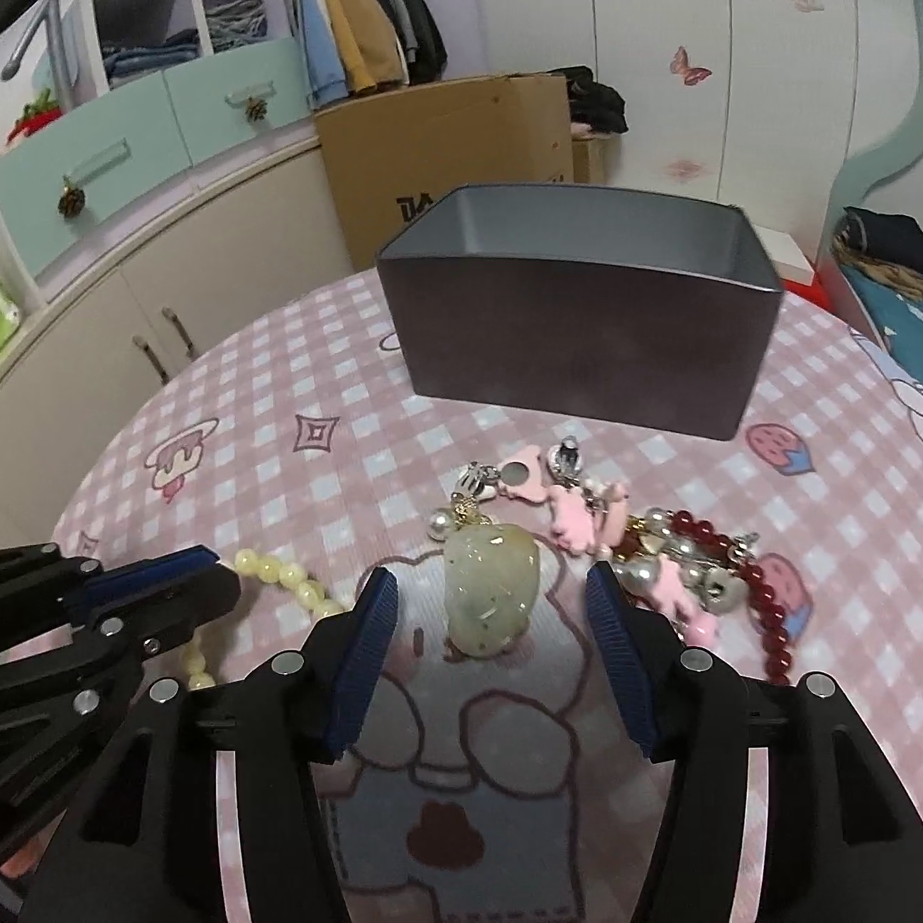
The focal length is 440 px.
**Estimate the actual length of the pale green pendant.**
close to 0.041 m

**I'm curious how wide the pale green pendant is.**
Probably around 0.029 m.

**Tell me the distance from the viewpoint to the pale green pendant.**
The depth is 0.127 m.

**Guess how far the grey box is from the lens.**
I'd estimate 0.143 m.

